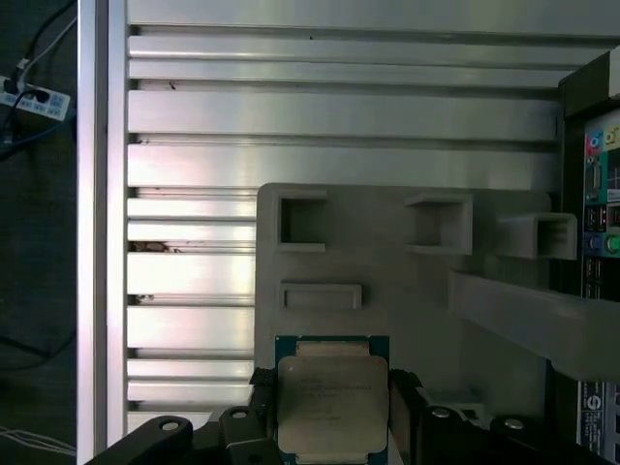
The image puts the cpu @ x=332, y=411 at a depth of 0.142 metres.
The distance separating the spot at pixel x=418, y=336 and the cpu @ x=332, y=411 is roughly 0.156 metres.
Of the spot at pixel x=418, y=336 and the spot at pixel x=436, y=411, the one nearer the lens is the spot at pixel x=436, y=411.
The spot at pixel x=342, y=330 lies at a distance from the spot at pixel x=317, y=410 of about 0.135 metres.
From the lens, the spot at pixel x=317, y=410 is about 0.142 metres away.
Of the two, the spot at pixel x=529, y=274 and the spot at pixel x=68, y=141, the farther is the spot at pixel x=68, y=141.
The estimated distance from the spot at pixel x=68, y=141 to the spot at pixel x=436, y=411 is 1.226 metres.
